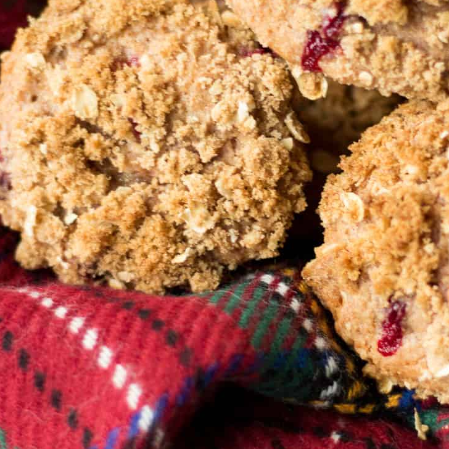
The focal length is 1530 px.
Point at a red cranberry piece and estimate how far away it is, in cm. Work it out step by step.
Position in the image: (323, 39)
Edges: (305, 68), (344, 5)
Size in pixels = √((344 − 305)² + (68 − 5)²) = 74 px
Actual size ≈ 1.4 cm
Distance = focal length × actual size / size in pixels = 1530 × 1.4 / 74 = 28.9 cm
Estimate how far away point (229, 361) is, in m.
0.288
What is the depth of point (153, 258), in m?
0.303
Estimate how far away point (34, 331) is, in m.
0.297
